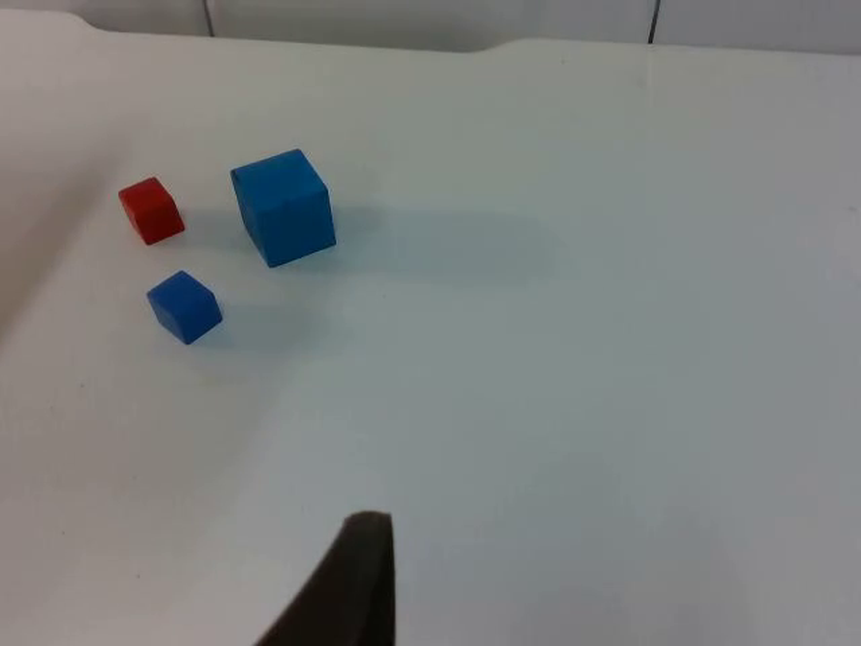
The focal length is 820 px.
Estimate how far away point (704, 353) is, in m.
0.496
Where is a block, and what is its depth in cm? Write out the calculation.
Pixel: (151, 207)
Edges: (139, 183), (164, 238)
Span in the image = sqrt((164 - 139)^2 + (238 - 183)^2) = 60 px
Real span: about 4.0 cm
Depth = focal length * real span / span in the image = 820 * 4.0 / 60 = 54.7 cm
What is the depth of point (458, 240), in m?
0.566
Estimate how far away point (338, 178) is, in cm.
61.3
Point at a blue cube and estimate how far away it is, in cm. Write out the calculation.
Pixel: (283, 195)
Edges: (269, 157), (302, 256)
Span in the image = sqrt((302 - 269)^2 + (256 - 157)^2) = 104 px
Real span: about 6.7 cm
Depth = focal length * real span / span in the image = 820 * 6.7 / 104 = 52.8 cm
